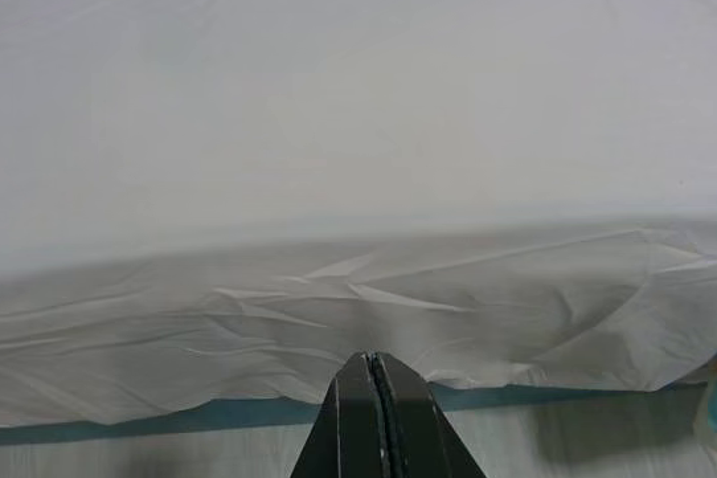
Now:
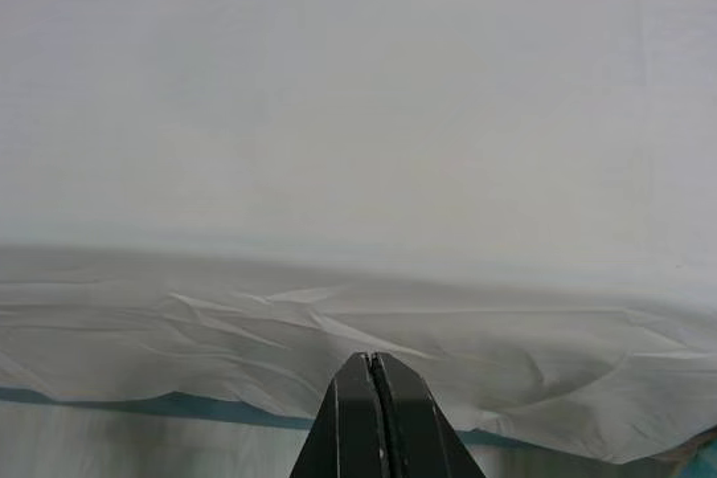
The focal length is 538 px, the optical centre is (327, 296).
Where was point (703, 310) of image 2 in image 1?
[712, 219]
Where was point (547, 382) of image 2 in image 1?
[575, 316]
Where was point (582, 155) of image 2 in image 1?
[573, 97]
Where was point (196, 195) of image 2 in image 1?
[221, 193]
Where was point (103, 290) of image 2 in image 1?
[148, 298]
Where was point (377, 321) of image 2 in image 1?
[411, 281]
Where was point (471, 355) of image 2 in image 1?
[503, 301]
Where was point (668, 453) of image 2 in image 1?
[699, 370]
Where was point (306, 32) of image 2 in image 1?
[293, 27]
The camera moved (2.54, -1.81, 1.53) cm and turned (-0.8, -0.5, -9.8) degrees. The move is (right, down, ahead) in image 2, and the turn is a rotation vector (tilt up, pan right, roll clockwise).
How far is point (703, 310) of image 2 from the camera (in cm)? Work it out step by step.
Match in image 1: (712, 219)
Lens distortion: small
With the camera's turn undone = (712, 219) rotated by (0.8, 0.5, 9.8) degrees = (728, 278)
Shift in y = 278 - 310 = -32 px
Pixels from centre = 278 - 296 = -18 px
Depth = (focal length * move down - pixels from centre * move ahead) / shift = (538 * (-1.81) - (-18) * 1.53) / (-32) = (-973.78 - (-27.54)) / (-32) = -946.24 / (-32) = 29.6 cm
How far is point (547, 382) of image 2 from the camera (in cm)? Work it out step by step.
Match in image 1: (575, 316)
Lens distortion: small
With the camera's turn undone = (575, 316) rotated by (0.8, 0.5, 9.8) degrees = (574, 351)
Shift in y = 351 - 382 = -31 px
Pixels from centre = 351 - 296 = 55 px
Depth = (focal length * move down - pixels from centre * move ahead) / shift = (538 * (-1.81) - 55 * 1.53) / (-31) = (-973.78 - 84.15) / (-31) = -1057.93 / (-31) = 34.1 cm
